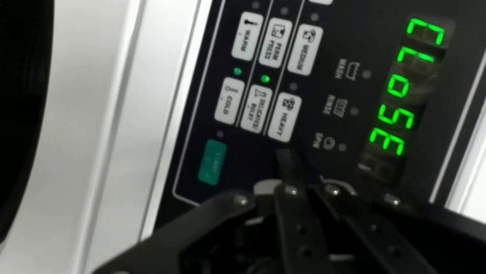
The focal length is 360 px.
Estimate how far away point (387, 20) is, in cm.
16.3
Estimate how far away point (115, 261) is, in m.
0.092
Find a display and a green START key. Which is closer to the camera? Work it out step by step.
Display: at (404, 88), depth ≈ 16.3 cm
Green START key: at (211, 162), depth ≈ 19.6 cm
Comparison: 16.3 < 19.6
Answer: display
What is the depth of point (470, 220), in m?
0.109
